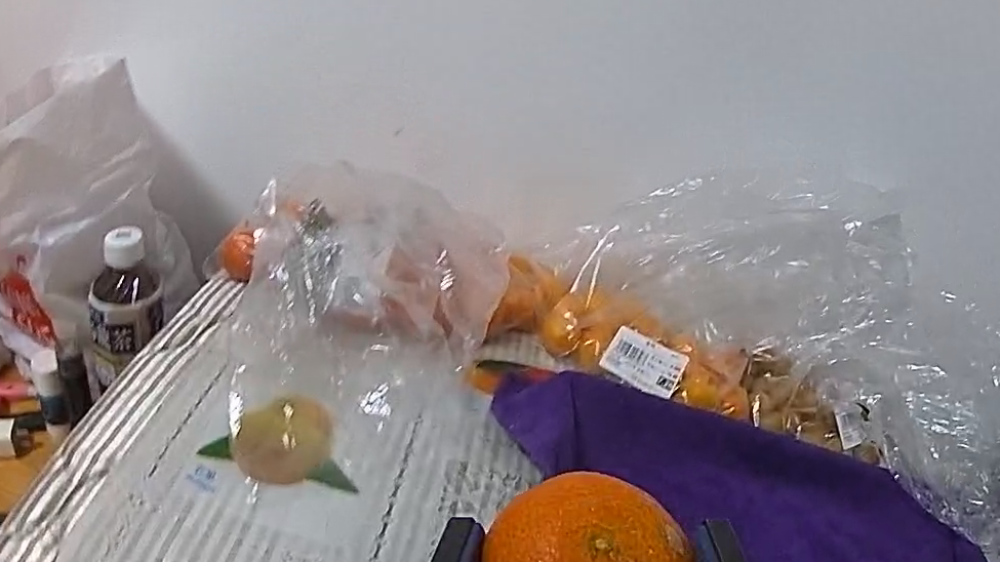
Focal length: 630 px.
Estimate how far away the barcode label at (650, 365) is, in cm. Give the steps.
Physical span: about 5.8 cm
Opposite edges: (609, 345), (680, 381)
Apparent span = sqrt((680 - 609)^2 + (381 - 345)^2) = 80 px
Depth = focal length * physical span / apparent span = 630 * 5.8 / 80 = 45.7 cm
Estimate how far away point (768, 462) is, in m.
0.418
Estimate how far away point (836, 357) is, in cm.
47.4
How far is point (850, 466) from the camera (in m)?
0.425
